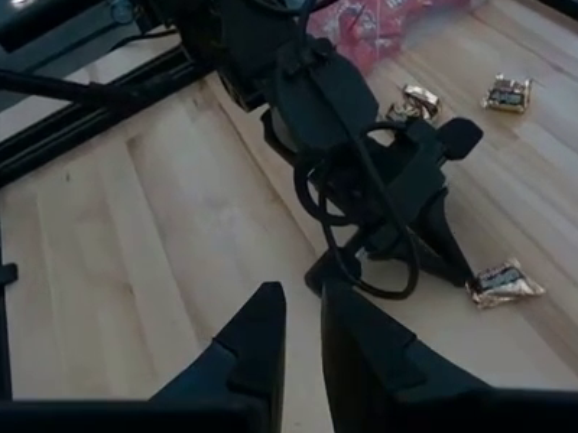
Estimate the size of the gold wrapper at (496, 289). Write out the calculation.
Physical span ≈ 4.7 cm
Opposite edges: (474, 300), (527, 276)
Span in the image = √((527 − 474)² + (300 − 276)²) = 58 px
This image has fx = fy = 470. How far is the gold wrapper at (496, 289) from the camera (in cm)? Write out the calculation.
Depth = focal length × physical span ÷ span in the image = 470 × 4.7 ÷ 58 = 38.1 cm
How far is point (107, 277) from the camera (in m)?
0.51
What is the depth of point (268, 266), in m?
0.46
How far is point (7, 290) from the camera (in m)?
0.55
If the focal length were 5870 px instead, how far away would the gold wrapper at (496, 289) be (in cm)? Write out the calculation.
Depth = focal length × physical span ÷ span in the image = 5870 × 4.7 ÷ 58 = 475.7 cm
